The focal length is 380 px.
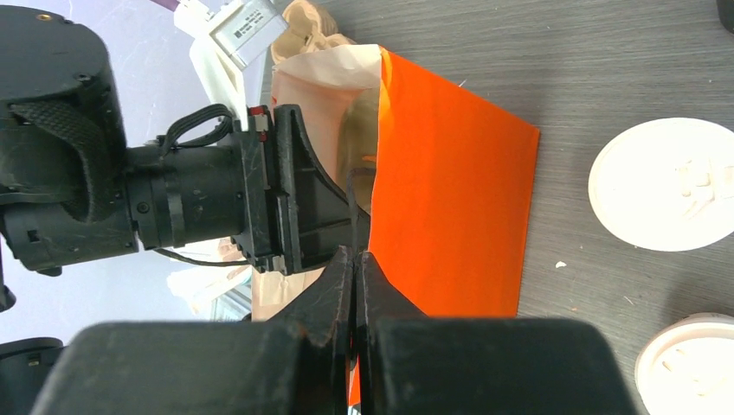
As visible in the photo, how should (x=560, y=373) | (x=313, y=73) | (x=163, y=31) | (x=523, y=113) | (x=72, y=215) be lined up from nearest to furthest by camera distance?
(x=560, y=373), (x=72, y=215), (x=313, y=73), (x=523, y=113), (x=163, y=31)

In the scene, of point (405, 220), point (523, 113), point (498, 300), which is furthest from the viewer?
point (523, 113)

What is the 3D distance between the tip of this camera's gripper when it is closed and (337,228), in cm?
10.1

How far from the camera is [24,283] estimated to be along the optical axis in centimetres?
58.9

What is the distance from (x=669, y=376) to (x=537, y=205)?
202 mm

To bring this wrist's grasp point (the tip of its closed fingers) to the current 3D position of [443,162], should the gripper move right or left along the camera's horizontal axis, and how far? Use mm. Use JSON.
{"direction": "right", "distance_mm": 62}

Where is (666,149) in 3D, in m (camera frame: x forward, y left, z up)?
(0.244, -0.201, 0.042)

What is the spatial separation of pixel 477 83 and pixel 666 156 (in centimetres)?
24.7

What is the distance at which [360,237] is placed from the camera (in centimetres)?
26.1

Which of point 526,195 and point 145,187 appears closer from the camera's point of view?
point 145,187

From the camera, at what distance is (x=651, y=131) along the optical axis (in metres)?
0.249

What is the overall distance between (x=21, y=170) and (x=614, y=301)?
0.444 metres

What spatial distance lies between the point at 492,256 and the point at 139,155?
29.5cm

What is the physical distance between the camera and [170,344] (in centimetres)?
3.2

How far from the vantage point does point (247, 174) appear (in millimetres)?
201

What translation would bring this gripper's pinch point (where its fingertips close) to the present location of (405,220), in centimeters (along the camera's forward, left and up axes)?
(9.7, -3.1, 1.2)

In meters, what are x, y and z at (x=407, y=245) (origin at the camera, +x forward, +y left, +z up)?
(0.250, -0.030, -0.022)

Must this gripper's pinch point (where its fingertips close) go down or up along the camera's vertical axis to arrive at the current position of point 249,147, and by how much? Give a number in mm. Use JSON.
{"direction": "up", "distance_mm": 53}

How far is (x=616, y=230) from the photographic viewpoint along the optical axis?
265 millimetres

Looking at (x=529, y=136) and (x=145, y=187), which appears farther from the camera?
(x=529, y=136)

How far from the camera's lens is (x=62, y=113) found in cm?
13.0

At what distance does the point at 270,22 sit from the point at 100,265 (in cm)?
65.2

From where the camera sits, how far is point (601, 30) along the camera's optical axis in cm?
36.9

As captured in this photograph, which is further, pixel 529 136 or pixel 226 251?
pixel 226 251

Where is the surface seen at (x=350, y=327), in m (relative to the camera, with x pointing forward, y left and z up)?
(0.089, 0.003, -0.027)

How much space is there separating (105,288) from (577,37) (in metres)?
0.817

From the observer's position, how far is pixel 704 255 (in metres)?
0.317
